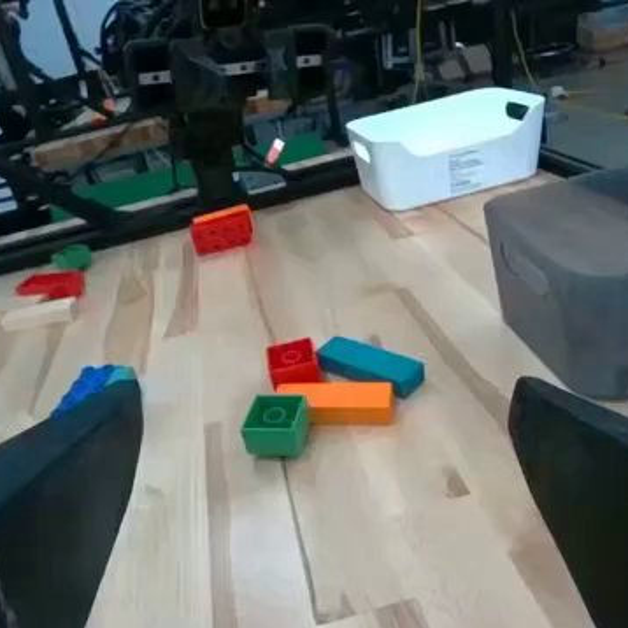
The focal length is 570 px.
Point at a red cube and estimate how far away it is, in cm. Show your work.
Location: (293, 362)
Edge pixels: (268, 367), (317, 359)
Apparent size = √((317 − 268)² + (367 − 359)²) = 50 px
Physical size ≈ 3.2 cm
Depth = focal length × physical size / apparent size = 570 × 3.2 / 50 = 36.5 cm
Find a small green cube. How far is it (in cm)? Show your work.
Location: (278, 421)
Edge pixels: (242, 426), (309, 426)
Apparent size = 309 − 242 = 67 px
Physical size ≈ 3.8 cm
Depth = focal length × physical size / apparent size = 570 × 3.8 / 67 = 32.3 cm
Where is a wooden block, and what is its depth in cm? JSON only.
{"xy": [51, 313], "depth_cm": 56.0}
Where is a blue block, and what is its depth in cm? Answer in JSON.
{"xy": [351, 358], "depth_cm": 37.8}
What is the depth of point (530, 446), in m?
0.10
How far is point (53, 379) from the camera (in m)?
0.46
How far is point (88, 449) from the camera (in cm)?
8.1
